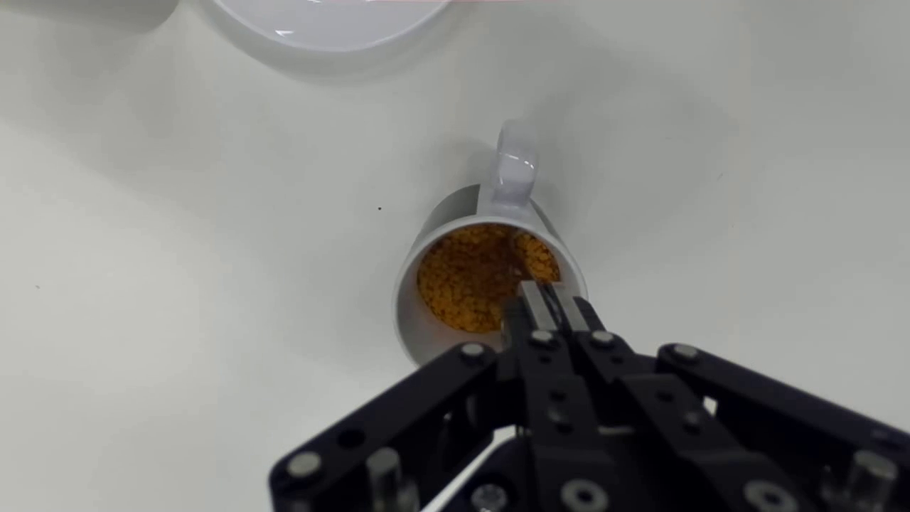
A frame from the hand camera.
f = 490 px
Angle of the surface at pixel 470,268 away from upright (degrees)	84
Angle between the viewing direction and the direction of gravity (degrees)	18
